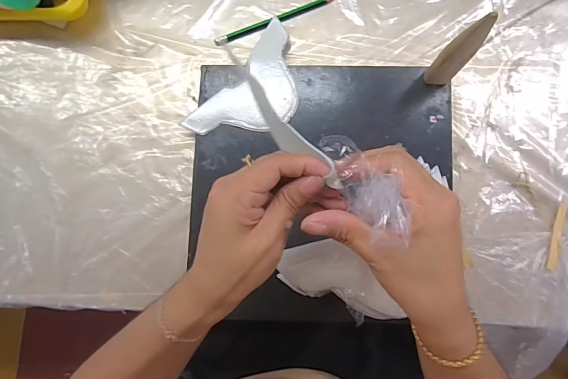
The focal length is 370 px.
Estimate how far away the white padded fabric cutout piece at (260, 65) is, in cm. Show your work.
Edge pixels: (283, 26), (190, 131)
Actual size ~ 17.1 cm
Size in the image = sqrt((283 - 190)**2 + (131 - 26)**2) = 140 px
Depth = focal length * actual size / size in the image = 370 * 17.1 / 140 = 45.2 cm
